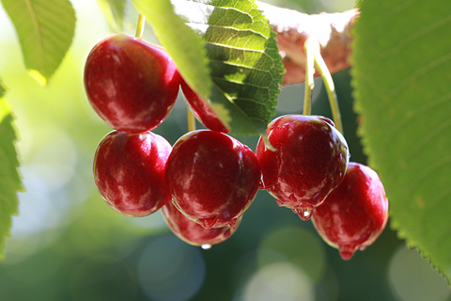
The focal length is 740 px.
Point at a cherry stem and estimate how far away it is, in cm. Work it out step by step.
Pixel: (329, 90)
Edges: (318, 52), (342, 133)
Apparent size = sqrt((342 - 318)**2 + (133 - 52)**2) = 84 px
Physical size ~ 2.3 cm
Depth = focal length * physical size / apparent size = 740 * 2.3 / 84 = 20.3 cm
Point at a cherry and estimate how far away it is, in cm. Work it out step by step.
Pixel: (302, 161)
Edges: (295, 212), (308, 116)
Apparent size = sqrt((308 - 295)**2 + (212 - 116)**2) = 97 px
Physical size ~ 2.3 cm
Depth = focal length * physical size / apparent size = 740 * 2.3 / 97 = 17.5 cm
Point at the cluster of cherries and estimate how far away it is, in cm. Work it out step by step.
Pixel: (217, 158)
Edges: (87, 96), (383, 223)
Apparent size = sqrt((383 - 87)**2 + (223 - 96)**2) = 322 px
Physical size ~ 7.7 cm
Depth = focal length * physical size / apparent size = 740 * 7.7 / 322 = 17.7 cm
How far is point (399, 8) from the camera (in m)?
0.12
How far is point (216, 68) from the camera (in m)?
0.16
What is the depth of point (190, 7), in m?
0.16
